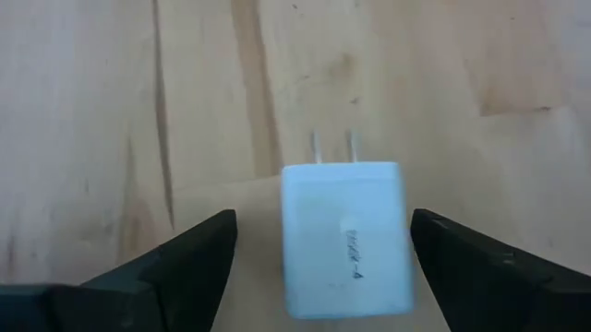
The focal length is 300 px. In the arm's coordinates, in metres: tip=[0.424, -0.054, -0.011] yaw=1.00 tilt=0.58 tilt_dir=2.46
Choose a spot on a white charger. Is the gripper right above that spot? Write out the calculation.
White charger: at (346, 238)
Where the gripper would land: (325, 220)
Offset right in the image: about 0.003 m
Offset up in the image: about -0.006 m
Image right, in the arm's axes = (cos(yaw), sin(yaw)) = (cos(1.00), sin(1.00)) = (0.540, 0.841)
Image up, in the arm's axes = (-sin(yaw), cos(yaw)) = (-0.841, 0.540)
Move = offset right * image right + offset up * image up = 0.003 * (0.540, 0.841) + (-0.006) * (-0.841, 0.540) = (0.007, -0.001) m
Goal = tip + move = (0.424, -0.054) + (0.007, -0.001) = (0.431, -0.055) m
Length of the move = sqrt(0.007^2 + (-0.001)^2) = 0.007 m
Lined up (within 0.02 m)? 0.007 < 0.02, so yes
